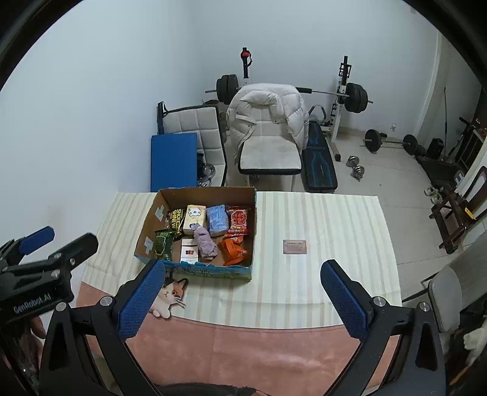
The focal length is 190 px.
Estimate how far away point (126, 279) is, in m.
0.520
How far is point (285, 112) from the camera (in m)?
1.232
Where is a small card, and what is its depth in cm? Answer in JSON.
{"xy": [291, 246], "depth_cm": 56.3}
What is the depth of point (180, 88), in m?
1.247
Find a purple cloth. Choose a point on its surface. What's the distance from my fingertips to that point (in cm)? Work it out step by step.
Where the fingertips would meet: pixel (244, 257), depth ~ 12.9 cm
Purple cloth: pixel (208, 250), depth ~ 52.7 cm
Forward = object depth - fingertip depth = 52.7 - 12.9 = 39.8 cm
Right of the fingertips ~ -9.8 cm
Down from the fingertips ~ 9.4 cm
Distance = sqrt(forward**2 + right**2 + down**2) = sqrt(39.8**2 + (-9.8)**2 + 9.4**2) = 42.1 cm
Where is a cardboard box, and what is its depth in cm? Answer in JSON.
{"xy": [168, 199], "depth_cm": 64.3}
